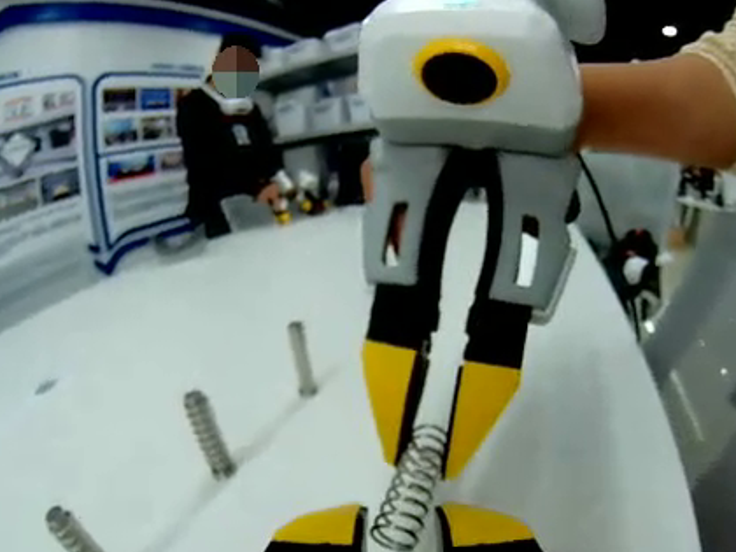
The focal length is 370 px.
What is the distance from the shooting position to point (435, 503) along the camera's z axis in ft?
0.525

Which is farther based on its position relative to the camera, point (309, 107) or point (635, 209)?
point (309, 107)

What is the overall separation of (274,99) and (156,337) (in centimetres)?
306.3

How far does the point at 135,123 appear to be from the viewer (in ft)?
6.121

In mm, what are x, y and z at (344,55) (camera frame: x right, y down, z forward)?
(-186, -1555, 2275)

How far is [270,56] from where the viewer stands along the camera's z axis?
2.540m

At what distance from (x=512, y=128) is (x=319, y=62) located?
8.981 ft

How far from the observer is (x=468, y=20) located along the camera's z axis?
0.081 metres

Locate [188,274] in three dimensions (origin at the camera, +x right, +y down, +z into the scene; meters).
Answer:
(-0.392, -0.015, 0.749)

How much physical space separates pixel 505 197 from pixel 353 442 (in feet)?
0.557

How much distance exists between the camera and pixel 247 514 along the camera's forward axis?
0.161m

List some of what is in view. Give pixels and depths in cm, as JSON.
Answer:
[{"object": "bare pin", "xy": [302, 358], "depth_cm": 26.3}]

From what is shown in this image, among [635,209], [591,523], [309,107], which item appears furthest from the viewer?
[309,107]

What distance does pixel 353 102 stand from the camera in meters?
2.469

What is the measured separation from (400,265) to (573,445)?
0.159 m

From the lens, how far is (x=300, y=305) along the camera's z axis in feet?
1.544

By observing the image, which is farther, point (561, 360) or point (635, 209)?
point (635, 209)

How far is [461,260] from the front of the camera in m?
0.611
